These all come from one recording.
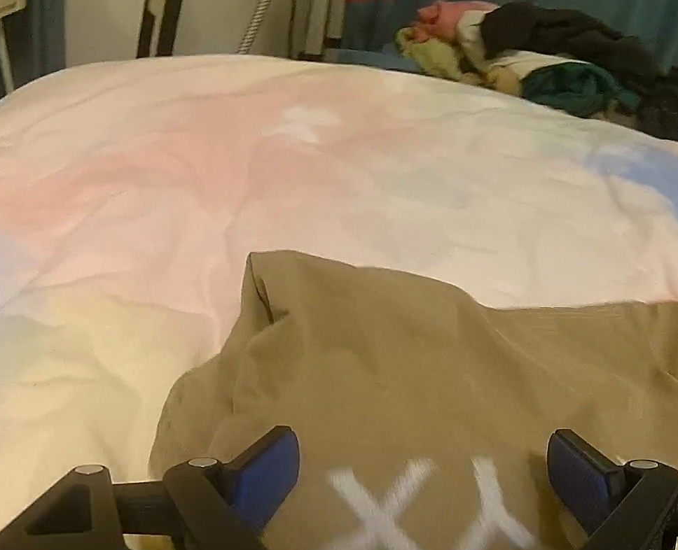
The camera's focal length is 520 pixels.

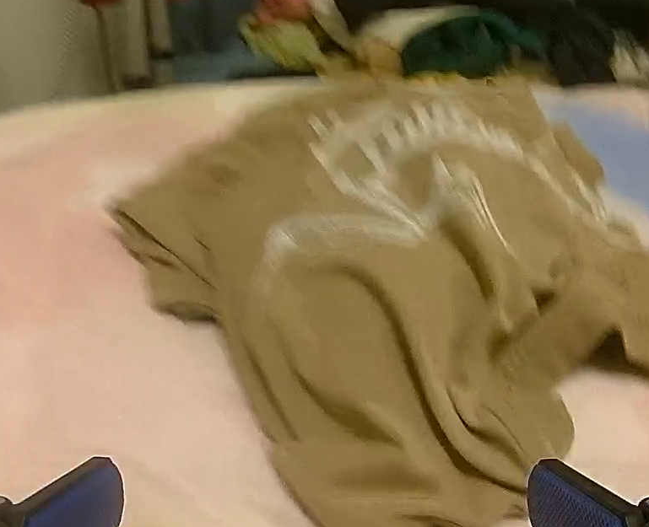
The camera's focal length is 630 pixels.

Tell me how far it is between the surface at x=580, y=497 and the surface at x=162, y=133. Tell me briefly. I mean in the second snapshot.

Roughly 34.0 centimeters in a straight line.

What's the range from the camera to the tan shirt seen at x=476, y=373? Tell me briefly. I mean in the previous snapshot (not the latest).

19.7 centimeters.

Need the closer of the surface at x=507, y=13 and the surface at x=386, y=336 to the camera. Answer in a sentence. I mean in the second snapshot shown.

It's the surface at x=386, y=336.

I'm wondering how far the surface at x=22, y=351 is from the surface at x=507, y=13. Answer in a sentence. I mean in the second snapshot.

I'd say 106.2 centimeters.

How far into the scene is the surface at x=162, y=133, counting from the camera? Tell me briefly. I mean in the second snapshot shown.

About 38.4 centimeters.

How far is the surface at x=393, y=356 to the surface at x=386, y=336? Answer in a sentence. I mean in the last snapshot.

I get 0.6 centimeters.

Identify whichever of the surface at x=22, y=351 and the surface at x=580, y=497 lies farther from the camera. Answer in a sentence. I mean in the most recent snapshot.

The surface at x=22, y=351 lies farther out.

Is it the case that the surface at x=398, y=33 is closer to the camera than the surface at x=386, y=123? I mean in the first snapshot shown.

no

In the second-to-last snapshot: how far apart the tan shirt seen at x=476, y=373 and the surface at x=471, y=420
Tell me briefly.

Close to 2.2 centimeters.

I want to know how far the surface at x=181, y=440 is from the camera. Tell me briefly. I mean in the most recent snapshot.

Looks like 18.9 centimeters.

